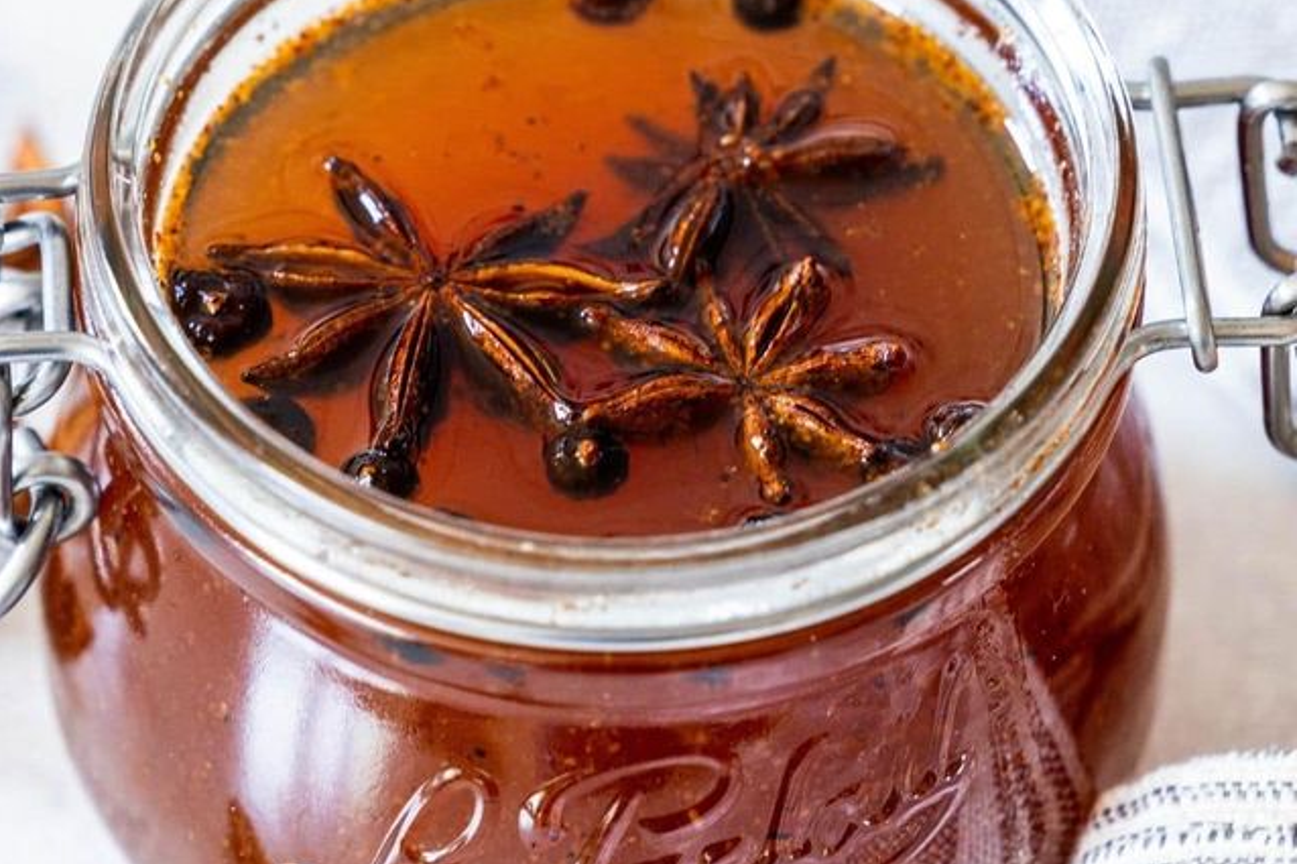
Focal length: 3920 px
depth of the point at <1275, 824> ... 366 millimeters
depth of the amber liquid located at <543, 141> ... 377 millimeters
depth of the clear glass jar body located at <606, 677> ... 335 millimeters
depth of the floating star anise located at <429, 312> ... 362 millimeters
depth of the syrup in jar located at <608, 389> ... 354 millimeters
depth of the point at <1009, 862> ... 374 millimeters
